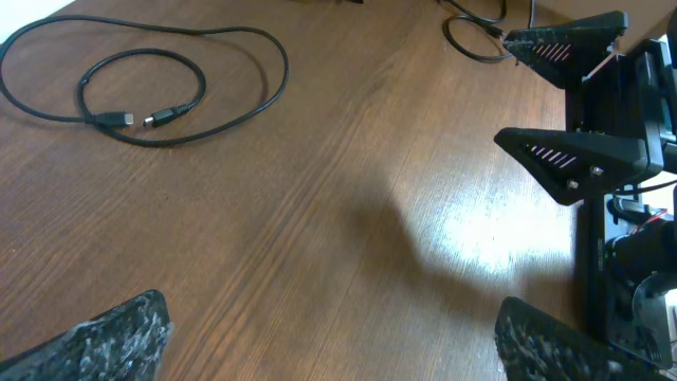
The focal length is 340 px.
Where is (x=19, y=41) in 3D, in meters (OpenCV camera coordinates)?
(-0.383, -0.179, 0.409)

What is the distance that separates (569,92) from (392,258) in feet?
0.737

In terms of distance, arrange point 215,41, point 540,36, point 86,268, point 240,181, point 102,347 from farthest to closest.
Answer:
point 215,41
point 240,181
point 86,268
point 540,36
point 102,347

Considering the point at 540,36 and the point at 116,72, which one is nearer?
the point at 540,36

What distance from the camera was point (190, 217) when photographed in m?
0.345

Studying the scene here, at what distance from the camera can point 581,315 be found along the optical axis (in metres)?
0.377

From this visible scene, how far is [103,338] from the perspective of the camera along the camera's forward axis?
0.223ft

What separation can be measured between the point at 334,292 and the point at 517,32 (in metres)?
0.279

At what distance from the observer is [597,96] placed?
27.3cm

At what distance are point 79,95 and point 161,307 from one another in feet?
1.340

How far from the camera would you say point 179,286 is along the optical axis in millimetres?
312

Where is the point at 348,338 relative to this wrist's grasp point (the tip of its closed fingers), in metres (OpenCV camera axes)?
(0.009, 0.103, 0.223)

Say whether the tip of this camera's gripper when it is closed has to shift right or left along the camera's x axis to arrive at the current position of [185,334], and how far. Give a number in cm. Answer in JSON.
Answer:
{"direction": "left", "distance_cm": 13.1}

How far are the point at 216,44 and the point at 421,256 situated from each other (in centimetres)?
38.7

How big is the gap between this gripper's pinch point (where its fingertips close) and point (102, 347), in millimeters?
54

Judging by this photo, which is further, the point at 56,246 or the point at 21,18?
the point at 21,18

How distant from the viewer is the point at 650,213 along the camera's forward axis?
0.420m

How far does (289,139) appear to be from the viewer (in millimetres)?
416

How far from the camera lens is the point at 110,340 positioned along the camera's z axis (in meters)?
0.070

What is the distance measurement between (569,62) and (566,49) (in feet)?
0.046

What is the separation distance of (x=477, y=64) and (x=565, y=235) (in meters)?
0.303

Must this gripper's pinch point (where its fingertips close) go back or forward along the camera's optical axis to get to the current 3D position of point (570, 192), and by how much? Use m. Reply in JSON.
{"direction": "forward", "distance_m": 0.148}

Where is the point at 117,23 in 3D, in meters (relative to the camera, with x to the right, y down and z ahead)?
(-0.296, -0.223, 0.454)

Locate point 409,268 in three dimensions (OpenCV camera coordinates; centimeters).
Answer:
(7.5, 8.2, 36.4)

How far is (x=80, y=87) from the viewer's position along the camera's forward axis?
1.281ft

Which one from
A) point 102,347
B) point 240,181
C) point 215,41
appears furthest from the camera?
point 215,41

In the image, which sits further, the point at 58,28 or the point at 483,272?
the point at 58,28
